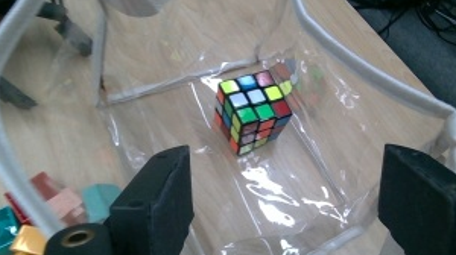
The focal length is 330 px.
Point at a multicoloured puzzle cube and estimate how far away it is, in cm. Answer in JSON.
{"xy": [253, 116], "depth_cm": 30.8}
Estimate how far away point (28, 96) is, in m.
0.314
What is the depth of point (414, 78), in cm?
47.2
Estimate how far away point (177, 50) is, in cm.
40.7
